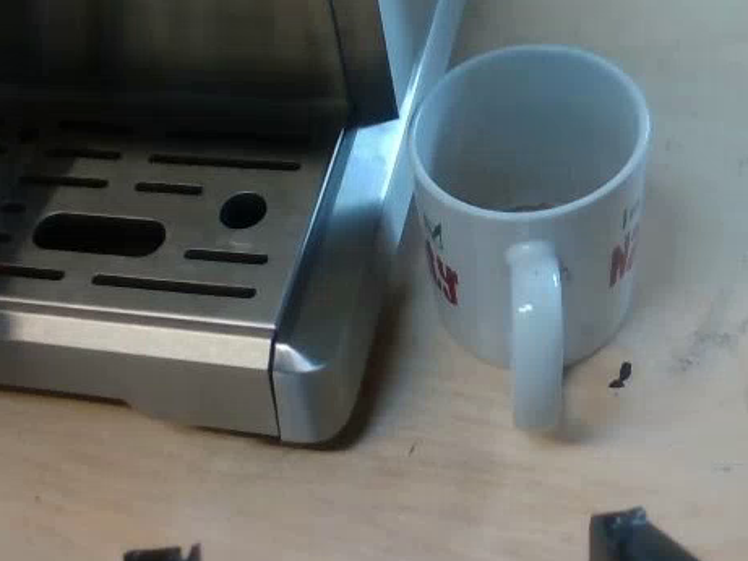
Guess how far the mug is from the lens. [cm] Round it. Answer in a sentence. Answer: That's 31 cm.
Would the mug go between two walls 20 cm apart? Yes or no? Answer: yes
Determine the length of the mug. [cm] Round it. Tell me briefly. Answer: Roughly 14 cm.
